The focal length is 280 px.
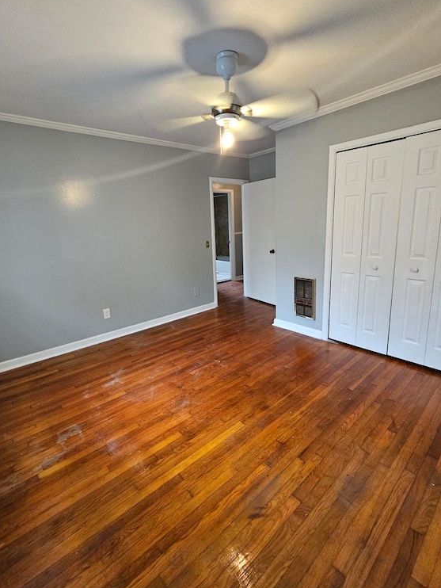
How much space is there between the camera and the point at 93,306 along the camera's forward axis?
10.8 ft

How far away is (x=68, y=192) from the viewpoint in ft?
9.54

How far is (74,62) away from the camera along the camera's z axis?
1730 millimetres

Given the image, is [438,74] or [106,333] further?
[106,333]

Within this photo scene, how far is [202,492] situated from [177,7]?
2481mm

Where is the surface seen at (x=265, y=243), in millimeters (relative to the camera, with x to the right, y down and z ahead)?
(708, -802, 4359)

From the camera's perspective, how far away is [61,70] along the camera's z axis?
181 cm

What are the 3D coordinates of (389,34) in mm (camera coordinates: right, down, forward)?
(1014, -1563, 1627)

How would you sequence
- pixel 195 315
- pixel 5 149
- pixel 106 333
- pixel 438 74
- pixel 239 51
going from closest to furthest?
pixel 239 51
pixel 438 74
pixel 5 149
pixel 106 333
pixel 195 315

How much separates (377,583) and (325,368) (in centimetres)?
160

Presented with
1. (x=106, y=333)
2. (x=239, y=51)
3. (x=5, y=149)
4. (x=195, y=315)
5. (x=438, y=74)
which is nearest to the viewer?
(x=239, y=51)

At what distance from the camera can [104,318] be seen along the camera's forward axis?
134 inches

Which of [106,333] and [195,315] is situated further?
[195,315]

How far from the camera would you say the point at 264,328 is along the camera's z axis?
11.9ft

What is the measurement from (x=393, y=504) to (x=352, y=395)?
87 centimetres

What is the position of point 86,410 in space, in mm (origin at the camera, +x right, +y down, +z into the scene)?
(-1052, 905, 2192)

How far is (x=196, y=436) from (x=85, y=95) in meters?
2.75

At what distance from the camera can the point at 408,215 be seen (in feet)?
7.84

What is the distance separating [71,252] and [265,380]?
8.03 ft

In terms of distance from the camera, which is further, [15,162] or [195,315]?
[195,315]

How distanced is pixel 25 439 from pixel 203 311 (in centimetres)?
283

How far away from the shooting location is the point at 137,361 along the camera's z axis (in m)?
2.91

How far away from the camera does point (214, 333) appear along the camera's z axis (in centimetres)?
355
